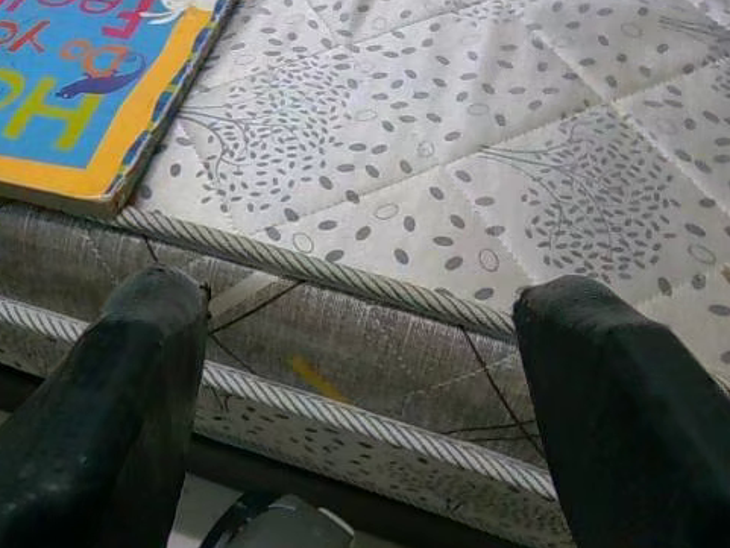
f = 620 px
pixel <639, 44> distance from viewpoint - 34.0 centimetres
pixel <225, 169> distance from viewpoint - 28.0 centimetres
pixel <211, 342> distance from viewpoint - 27.7 centimetres
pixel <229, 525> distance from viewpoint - 30.2 centimetres
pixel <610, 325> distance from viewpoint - 7.8 centimetres
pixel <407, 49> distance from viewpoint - 32.9 centimetres
